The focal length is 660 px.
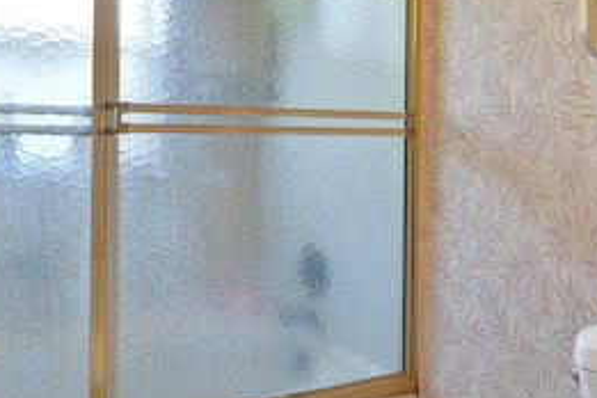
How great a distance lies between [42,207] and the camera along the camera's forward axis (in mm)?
1346

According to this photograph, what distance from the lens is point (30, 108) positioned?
4.29 feet

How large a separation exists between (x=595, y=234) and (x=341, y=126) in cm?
64

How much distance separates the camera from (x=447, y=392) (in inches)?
69.4

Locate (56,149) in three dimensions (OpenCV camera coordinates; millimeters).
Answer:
(-512, -106, 1348)

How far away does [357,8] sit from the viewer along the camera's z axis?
1715mm

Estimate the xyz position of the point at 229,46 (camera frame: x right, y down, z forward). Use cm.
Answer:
(-17, -37, 154)

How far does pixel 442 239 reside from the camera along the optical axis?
175 cm

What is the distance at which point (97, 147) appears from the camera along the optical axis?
138cm

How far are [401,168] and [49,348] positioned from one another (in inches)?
39.0

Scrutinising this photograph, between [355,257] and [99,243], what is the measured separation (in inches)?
27.1

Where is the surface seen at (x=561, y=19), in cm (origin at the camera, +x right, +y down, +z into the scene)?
(55, -39, 140)

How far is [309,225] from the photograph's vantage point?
1697 mm

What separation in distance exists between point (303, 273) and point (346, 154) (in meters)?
0.33

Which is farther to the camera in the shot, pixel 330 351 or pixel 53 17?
pixel 330 351

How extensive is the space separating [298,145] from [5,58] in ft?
2.35

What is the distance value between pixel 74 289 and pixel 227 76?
1.94 feet

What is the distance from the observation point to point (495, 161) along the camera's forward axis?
1.59 metres

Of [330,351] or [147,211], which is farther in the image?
[330,351]

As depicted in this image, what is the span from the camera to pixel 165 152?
58.1 inches

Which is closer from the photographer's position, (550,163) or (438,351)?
(550,163)
